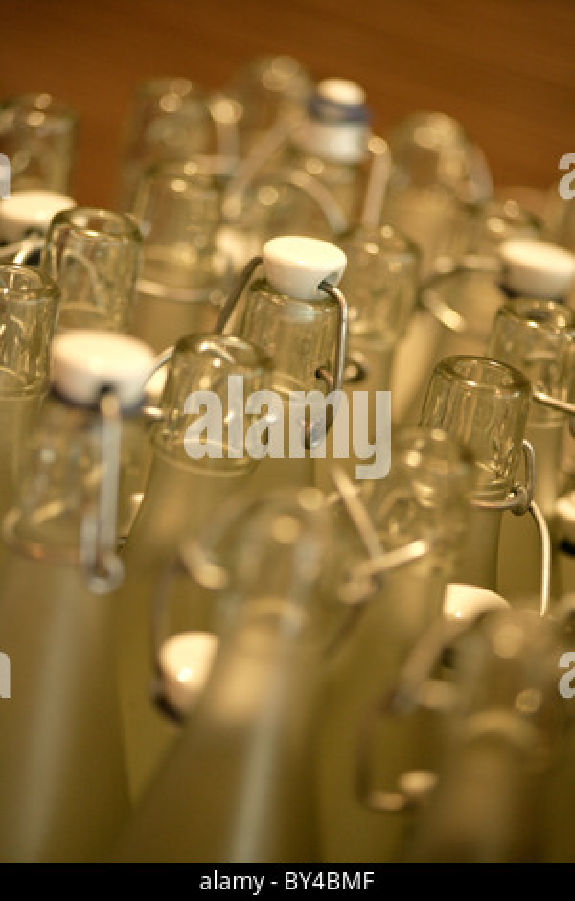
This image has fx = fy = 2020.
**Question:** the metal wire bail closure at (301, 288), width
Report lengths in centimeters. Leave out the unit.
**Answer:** 3.9

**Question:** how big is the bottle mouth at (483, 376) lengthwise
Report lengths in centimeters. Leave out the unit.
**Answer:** 2.8

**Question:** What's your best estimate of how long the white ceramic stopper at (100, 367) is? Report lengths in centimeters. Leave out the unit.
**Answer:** 2.4

